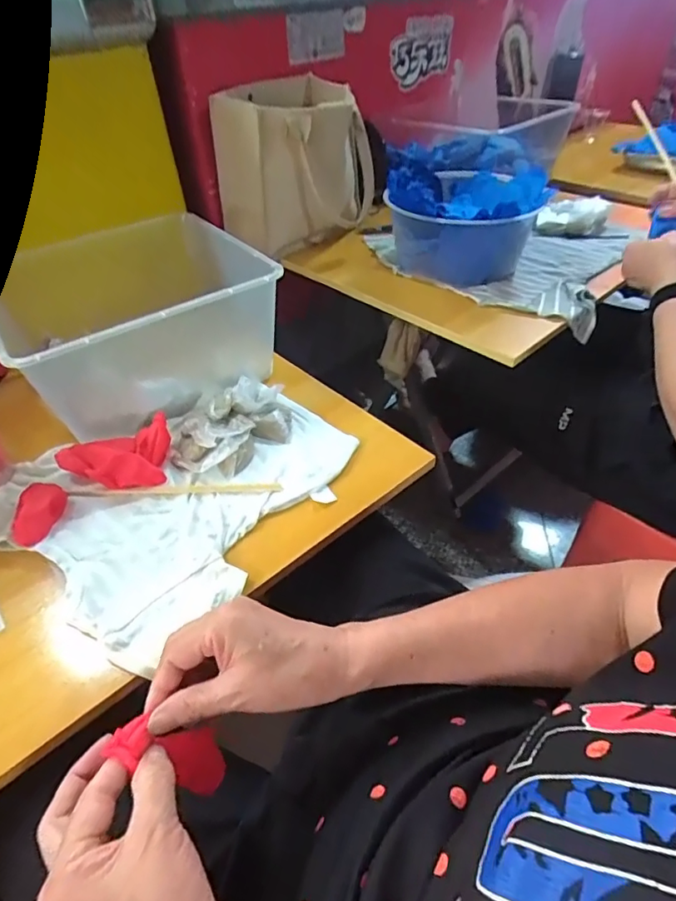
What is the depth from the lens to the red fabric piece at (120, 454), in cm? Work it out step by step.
Edge pixels: (56, 463), (167, 422)
Actual span across the line of sight ~ 12.5 cm
Span in pixels = sqrt((167 - 56)**2 + (463 - 422)**2) = 118 px
Focal length ~ 500 px
Depth = focal length * actual span / span in pixels = 500 * 12.5 / 118 = 53.0 cm
